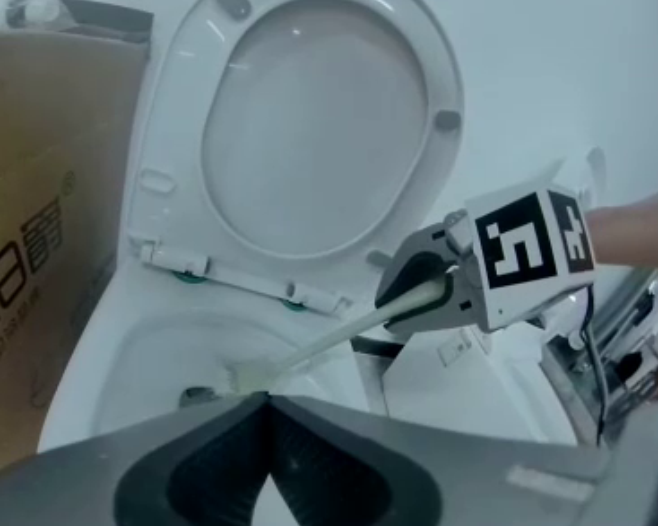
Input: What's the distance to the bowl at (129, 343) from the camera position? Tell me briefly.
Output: The range from the camera to the bowl at (129, 343) is 25.0 centimetres.
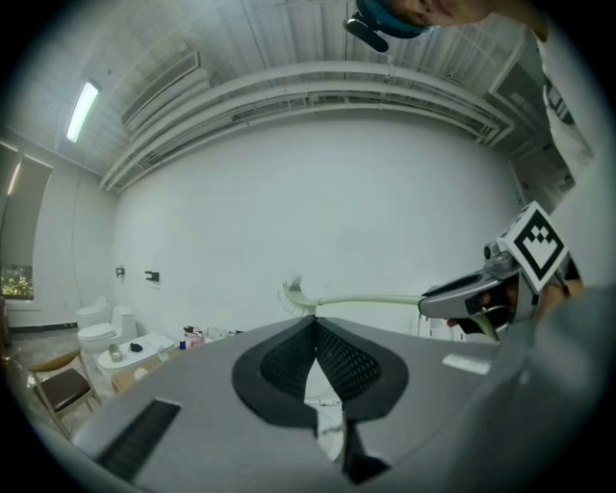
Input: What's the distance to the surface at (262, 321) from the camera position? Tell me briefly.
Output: The range from the camera to the surface at (262, 321) is 93.7 centimetres.
